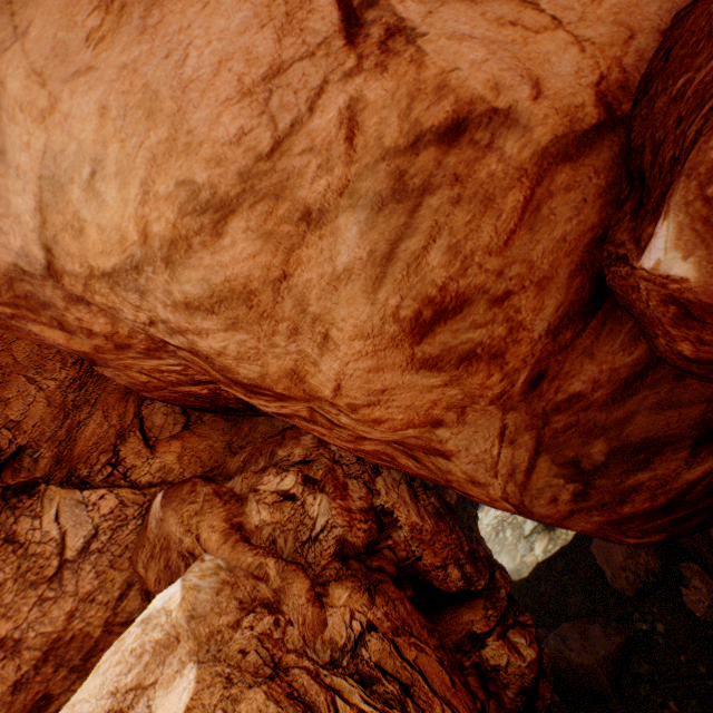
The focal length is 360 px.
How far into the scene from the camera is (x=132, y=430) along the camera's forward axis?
16.5 m

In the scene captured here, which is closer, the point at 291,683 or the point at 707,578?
the point at 291,683

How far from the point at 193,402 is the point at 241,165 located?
12813 mm

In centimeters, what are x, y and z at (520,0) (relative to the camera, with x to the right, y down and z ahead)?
(266, -577, 578)

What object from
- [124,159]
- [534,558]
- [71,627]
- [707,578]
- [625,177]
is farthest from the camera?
[534,558]

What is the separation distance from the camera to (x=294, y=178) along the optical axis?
5.77 meters

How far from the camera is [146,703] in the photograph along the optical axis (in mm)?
7770

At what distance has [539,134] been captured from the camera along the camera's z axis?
5391 millimetres

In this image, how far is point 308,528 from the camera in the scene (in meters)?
12.2

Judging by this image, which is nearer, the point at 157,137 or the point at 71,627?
the point at 157,137

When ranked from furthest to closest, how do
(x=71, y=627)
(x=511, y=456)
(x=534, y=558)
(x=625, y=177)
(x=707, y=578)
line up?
(x=534, y=558), (x=707, y=578), (x=71, y=627), (x=511, y=456), (x=625, y=177)

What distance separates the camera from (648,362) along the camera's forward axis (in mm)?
6613

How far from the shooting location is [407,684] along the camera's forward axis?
28.5 ft

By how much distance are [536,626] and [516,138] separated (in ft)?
102

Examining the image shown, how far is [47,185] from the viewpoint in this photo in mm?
6426

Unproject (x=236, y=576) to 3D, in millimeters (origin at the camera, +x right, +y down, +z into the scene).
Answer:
(-3417, 6278, 10172)

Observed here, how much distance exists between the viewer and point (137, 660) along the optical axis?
8477 millimetres

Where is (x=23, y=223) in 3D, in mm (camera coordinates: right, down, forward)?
(-6428, -2573, 6891)

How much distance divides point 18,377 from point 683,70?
24224 mm

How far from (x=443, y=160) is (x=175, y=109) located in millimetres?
4321

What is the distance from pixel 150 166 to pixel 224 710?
10.4m

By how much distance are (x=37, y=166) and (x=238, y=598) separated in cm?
1073

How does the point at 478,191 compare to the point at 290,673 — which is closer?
the point at 478,191
